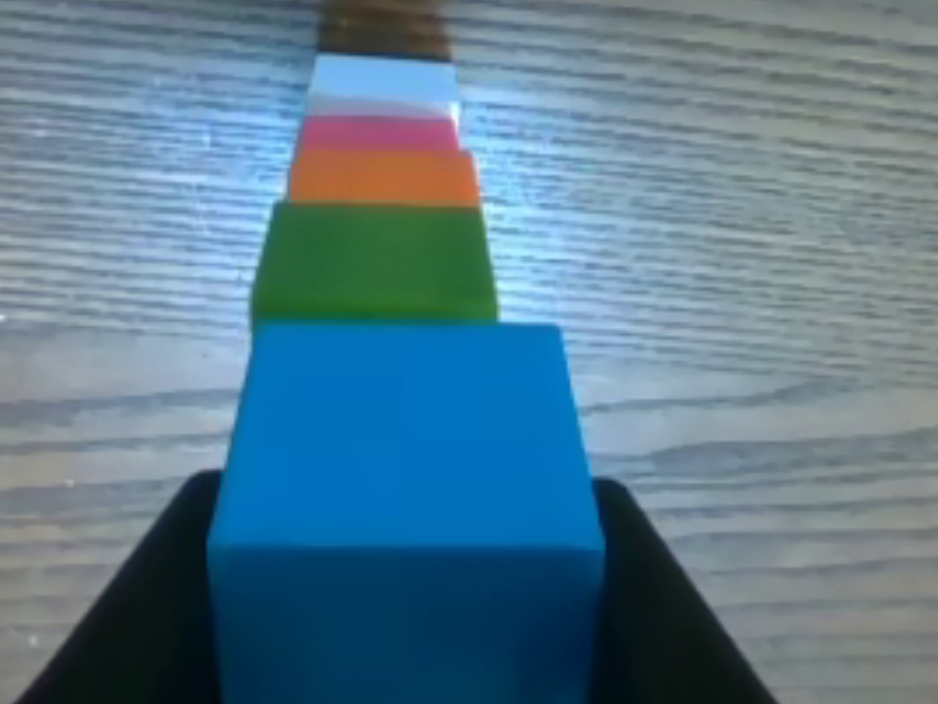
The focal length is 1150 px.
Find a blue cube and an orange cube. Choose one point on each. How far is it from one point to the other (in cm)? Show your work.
Blue cube: pixel (407, 541), depth ≈ 7.8 cm
Orange cube: pixel (344, 176), depth ≈ 15.6 cm
Gap across the image ≈ 2.7 cm
Depth gap = 15.6 - 7.8 = 7.8 cm
Straight-line distance = sqrt(gap across the image^2 + depth gap^2) = sqrt(2.7^2 + 7.8^2) = 8.3 cm
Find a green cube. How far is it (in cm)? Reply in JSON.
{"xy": [383, 281], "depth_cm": 12.9}
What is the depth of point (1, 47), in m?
0.215
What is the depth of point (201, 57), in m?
0.216
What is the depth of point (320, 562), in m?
0.078
